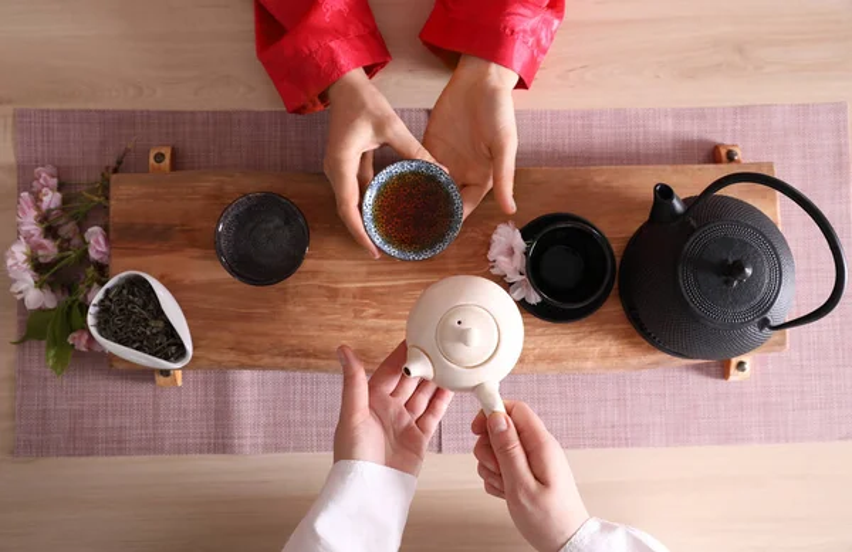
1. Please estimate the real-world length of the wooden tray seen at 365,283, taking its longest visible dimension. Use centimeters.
59.3
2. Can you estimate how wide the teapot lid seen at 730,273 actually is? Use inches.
3.3
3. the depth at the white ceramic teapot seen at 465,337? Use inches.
21.9
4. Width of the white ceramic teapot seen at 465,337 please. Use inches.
3.6
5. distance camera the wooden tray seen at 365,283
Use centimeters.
68.5
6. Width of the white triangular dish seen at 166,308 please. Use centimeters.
7.1
